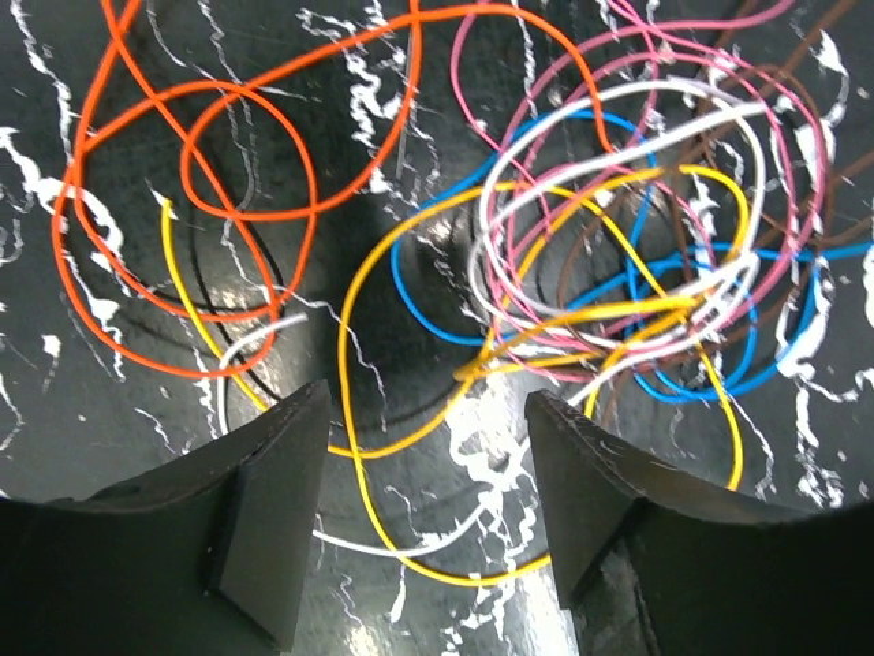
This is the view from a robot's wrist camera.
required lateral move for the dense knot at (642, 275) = right
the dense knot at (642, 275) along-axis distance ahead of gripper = 5.6 cm
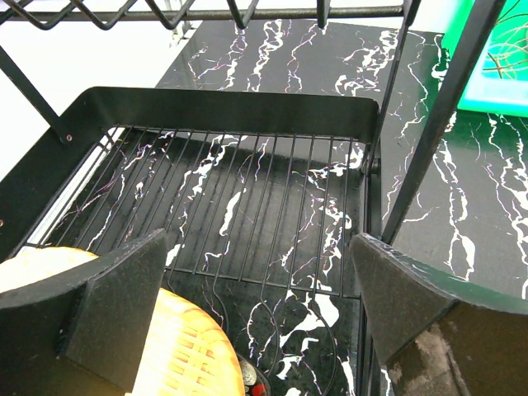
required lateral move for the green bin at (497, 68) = right
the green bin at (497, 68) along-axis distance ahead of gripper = 28.6 cm
